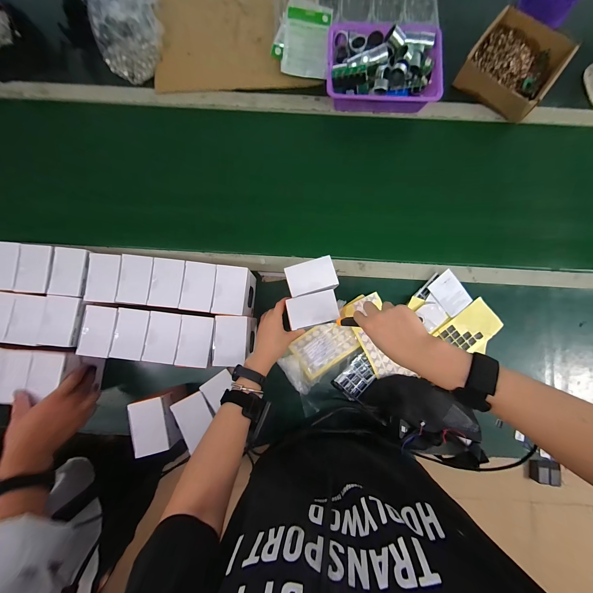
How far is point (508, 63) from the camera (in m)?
0.618
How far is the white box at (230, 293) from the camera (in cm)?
54.9
